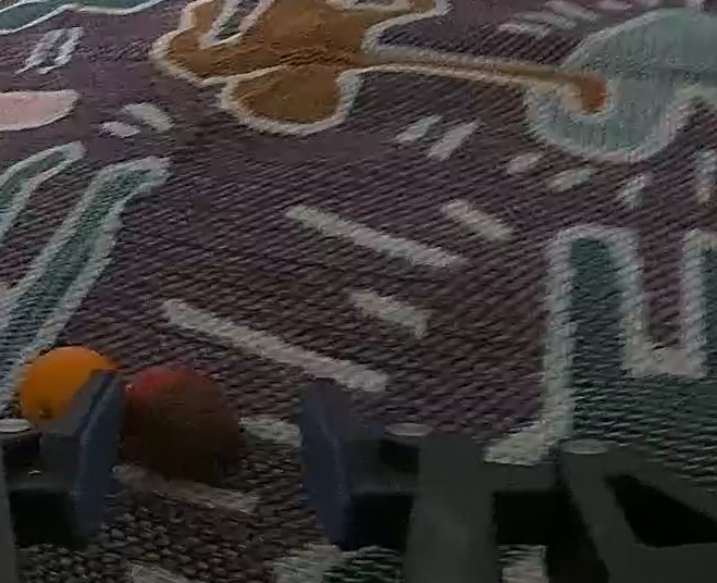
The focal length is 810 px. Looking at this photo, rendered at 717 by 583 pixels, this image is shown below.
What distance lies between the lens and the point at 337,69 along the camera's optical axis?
0.291 m

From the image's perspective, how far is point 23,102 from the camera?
318 millimetres

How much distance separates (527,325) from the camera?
0.625 ft

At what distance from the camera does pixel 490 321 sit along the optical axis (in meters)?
0.194

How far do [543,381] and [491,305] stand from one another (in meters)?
0.026

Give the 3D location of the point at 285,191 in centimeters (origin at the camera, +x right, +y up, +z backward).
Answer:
(-2.2, 3.0, -24.0)

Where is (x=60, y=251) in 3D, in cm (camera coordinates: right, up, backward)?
(-8.9, 1.1, -23.3)

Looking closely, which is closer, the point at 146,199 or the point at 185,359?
the point at 185,359

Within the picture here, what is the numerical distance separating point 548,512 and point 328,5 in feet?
0.949

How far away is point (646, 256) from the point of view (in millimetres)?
201

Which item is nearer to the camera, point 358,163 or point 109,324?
point 109,324

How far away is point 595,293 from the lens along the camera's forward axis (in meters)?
0.194

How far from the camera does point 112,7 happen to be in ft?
1.254

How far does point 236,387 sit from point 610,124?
0.477ft

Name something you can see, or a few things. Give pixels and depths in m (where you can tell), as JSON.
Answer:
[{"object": "orange", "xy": [59, 384]}, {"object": "dark red fruit", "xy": [184, 422], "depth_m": 0.164}]

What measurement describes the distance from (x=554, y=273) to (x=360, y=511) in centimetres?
11.9

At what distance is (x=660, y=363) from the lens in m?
0.176

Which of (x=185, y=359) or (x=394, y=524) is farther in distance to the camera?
(x=185, y=359)
